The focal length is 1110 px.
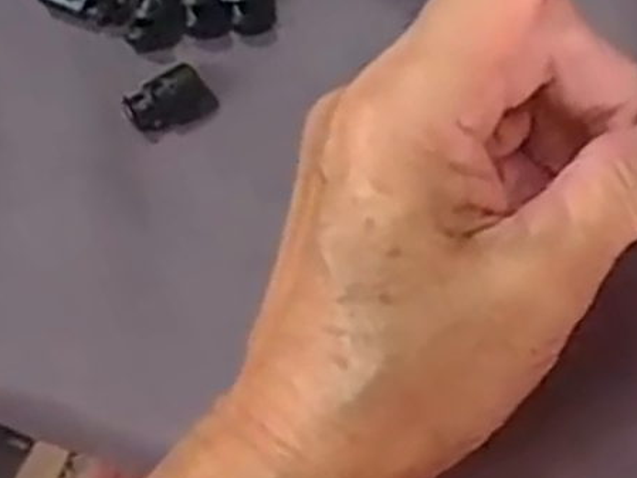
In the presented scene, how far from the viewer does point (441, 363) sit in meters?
0.216

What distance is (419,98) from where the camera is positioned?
21.7cm

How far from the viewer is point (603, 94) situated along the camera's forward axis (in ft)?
0.817

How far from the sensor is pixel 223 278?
28.4 centimetres

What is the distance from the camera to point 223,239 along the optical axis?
28.7 cm

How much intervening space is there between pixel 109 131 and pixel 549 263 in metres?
0.128

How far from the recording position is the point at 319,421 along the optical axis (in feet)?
0.711

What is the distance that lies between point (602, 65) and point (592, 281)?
2.01 inches

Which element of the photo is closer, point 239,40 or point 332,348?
point 332,348

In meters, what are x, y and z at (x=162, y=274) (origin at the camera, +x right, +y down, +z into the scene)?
(-0.040, 0.009, 0.286)

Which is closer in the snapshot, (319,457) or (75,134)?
(319,457)

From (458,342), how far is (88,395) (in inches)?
4.28

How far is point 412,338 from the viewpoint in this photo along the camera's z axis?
215 mm

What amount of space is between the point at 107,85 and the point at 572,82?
0.122m

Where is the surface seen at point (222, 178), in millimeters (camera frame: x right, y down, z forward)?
(-25, -16, 291)

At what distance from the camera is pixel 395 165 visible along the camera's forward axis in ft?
0.712

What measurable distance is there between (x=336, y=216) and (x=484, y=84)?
0.039 m

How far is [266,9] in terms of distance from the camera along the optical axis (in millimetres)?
300

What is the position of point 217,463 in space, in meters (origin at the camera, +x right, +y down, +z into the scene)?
(-0.021, 0.046, 0.224)

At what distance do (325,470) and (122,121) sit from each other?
4.76 inches

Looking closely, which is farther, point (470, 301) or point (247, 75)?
point (247, 75)
